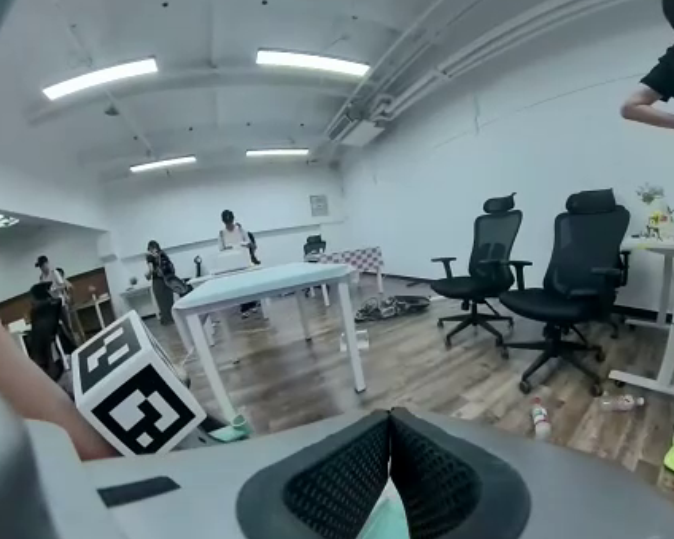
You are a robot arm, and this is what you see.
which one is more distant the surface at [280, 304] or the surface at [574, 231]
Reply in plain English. I'd go with the surface at [280, 304].
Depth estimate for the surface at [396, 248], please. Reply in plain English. Maybe 4.61 m.
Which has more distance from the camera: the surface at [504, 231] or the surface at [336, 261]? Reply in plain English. The surface at [336, 261], I'd say.
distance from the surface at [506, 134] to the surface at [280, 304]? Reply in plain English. They're about 4.16 m apart.
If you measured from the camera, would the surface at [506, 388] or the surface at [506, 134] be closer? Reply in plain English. The surface at [506, 388] is closest.
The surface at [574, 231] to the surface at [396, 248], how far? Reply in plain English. Close to 3.56 m.
